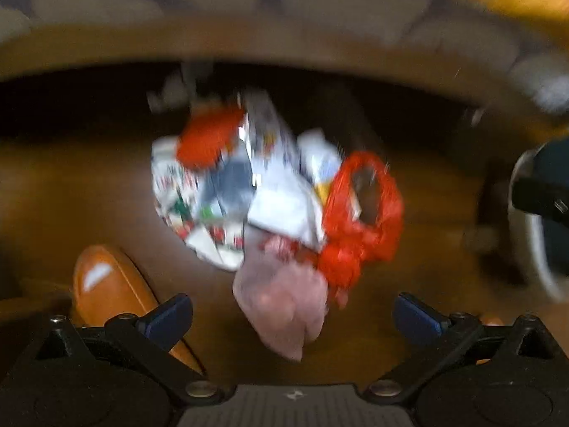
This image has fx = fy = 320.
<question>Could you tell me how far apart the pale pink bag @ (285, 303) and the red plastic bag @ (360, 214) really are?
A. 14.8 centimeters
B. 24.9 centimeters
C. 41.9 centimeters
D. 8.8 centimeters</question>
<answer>A</answer>
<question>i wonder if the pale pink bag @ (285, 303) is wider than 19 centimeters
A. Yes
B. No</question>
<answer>B</answer>
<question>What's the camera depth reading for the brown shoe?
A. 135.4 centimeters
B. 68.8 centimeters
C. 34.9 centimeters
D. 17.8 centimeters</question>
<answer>C</answer>
